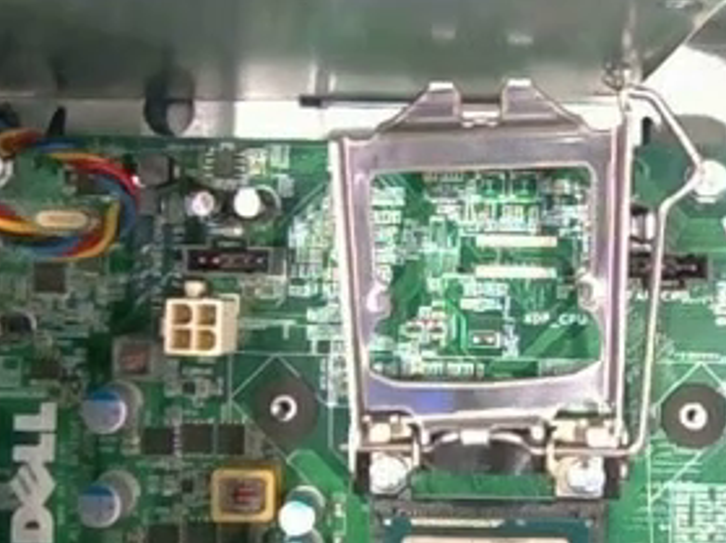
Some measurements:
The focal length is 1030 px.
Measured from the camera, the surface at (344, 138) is 16.4 centimetres away.
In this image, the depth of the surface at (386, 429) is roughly 18.7 centimetres.
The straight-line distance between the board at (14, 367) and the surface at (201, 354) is 3.5 centimetres.
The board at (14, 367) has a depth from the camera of 19.8 centimetres.
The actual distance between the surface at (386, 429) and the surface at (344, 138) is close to 5.6 centimetres.
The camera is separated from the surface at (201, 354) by 19.4 centimetres.
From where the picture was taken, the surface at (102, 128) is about 20.4 centimetres away.
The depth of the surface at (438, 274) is 19.1 centimetres.
